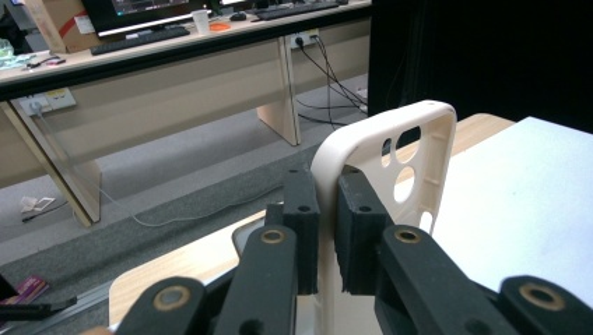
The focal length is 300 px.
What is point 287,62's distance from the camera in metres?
1.635

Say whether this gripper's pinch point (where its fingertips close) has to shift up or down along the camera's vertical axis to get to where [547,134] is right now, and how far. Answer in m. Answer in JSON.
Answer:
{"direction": "up", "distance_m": 0.066}

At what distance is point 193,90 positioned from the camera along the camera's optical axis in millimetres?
1498

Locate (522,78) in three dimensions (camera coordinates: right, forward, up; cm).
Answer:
(82.8, 109.1, 32.2)

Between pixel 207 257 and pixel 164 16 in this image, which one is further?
pixel 164 16

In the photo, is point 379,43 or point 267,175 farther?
point 267,175

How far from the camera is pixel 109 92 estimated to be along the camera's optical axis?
1.332m

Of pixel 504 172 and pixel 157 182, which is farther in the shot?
pixel 157 182

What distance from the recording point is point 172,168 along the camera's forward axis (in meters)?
1.930

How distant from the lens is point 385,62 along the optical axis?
150.0cm

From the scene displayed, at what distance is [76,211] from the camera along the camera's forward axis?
1.491m

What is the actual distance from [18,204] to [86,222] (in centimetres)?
61.4

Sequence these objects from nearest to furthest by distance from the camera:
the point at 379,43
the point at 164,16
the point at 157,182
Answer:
1. the point at 379,43
2. the point at 164,16
3. the point at 157,182

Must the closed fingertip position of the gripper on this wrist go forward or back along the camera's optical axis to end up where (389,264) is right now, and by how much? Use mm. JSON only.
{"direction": "back", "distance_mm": 48}

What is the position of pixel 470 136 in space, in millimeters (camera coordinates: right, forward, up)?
(358, 614, 64)

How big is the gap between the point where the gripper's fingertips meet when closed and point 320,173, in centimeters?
1.4

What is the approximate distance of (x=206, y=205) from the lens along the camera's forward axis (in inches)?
61.82

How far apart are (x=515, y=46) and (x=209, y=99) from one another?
1.324 m

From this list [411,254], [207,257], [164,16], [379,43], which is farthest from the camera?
[164,16]

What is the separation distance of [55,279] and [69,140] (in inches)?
23.92

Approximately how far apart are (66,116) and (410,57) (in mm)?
1574

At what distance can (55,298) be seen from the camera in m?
1.205

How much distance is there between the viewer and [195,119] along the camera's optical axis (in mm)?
1577

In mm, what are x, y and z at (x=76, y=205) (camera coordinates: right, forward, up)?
(-1077, 1480, -191)

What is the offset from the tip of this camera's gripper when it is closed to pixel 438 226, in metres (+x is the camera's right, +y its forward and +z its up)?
(0.181, 0.290, -0.073)

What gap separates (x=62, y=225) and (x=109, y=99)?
2.487 feet

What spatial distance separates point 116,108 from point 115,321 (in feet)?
4.125
